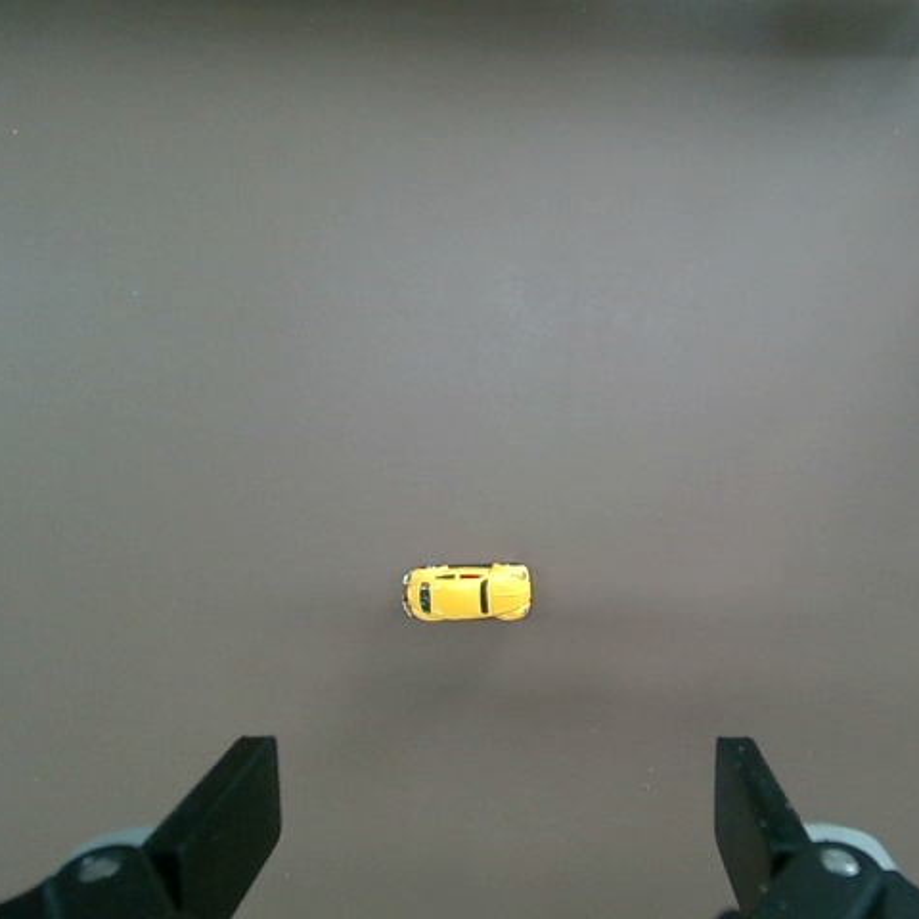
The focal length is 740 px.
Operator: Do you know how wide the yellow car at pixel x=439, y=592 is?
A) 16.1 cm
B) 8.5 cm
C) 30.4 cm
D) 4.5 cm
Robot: D
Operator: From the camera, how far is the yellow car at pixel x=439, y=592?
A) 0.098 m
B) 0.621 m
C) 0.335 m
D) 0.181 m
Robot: B
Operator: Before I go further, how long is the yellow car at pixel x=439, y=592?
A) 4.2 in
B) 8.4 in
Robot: A
